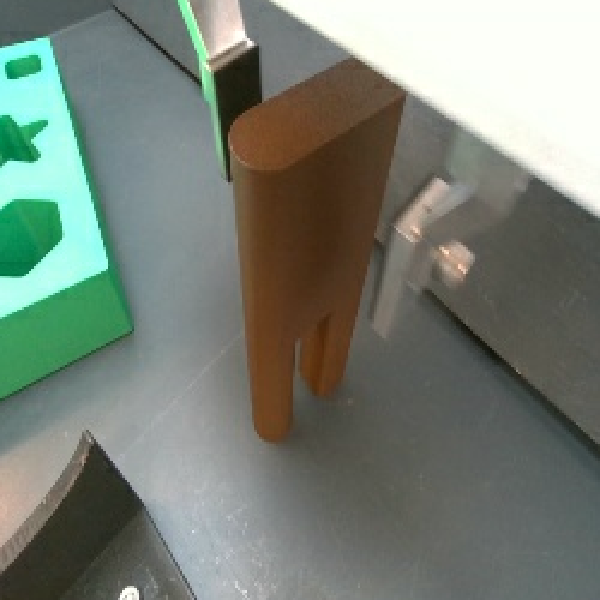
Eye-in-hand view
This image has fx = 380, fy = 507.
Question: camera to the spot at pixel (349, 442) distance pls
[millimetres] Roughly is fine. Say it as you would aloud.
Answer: two hundred twenty-six millimetres

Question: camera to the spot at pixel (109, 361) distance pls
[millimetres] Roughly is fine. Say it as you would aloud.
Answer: two hundred forty-one millimetres

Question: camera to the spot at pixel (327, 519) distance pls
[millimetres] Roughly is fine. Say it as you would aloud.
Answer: two hundred five millimetres

